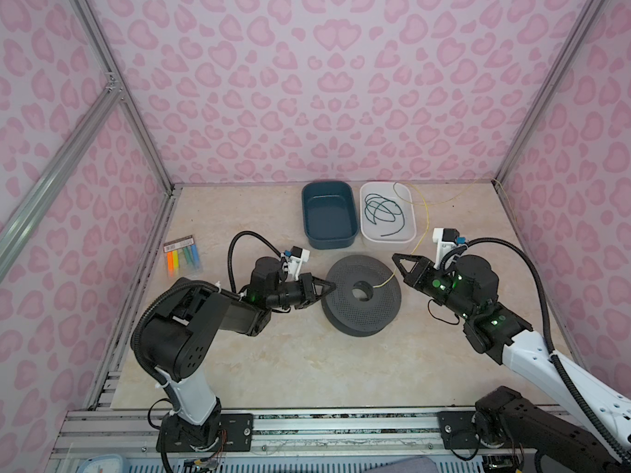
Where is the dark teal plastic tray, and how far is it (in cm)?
(329, 206), 117.4 cm
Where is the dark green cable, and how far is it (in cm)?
(364, 201), 113.3 cm
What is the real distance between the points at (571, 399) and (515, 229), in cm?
77.6
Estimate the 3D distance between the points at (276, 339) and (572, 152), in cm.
92.5
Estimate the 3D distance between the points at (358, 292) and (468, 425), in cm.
38.0
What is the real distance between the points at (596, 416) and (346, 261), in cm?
56.2
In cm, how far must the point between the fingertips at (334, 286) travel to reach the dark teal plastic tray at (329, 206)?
36.3
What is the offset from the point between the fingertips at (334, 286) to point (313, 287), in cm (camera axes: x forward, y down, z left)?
-3.4, -0.5, 5.4
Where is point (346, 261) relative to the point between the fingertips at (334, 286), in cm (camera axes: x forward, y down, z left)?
3.8, -5.7, -3.4
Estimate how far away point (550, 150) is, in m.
1.010
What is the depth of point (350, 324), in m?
0.840
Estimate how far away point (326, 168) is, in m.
1.226
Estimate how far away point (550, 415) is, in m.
0.583
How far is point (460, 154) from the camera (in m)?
1.177
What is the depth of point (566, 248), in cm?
96.3
